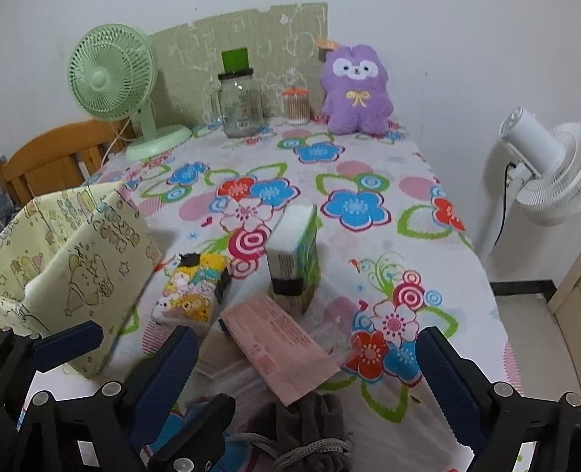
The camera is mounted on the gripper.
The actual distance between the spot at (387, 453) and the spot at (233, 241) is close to 245 mm.
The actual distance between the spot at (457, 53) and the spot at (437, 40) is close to 60 mm.
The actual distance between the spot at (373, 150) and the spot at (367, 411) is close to 406 mm.
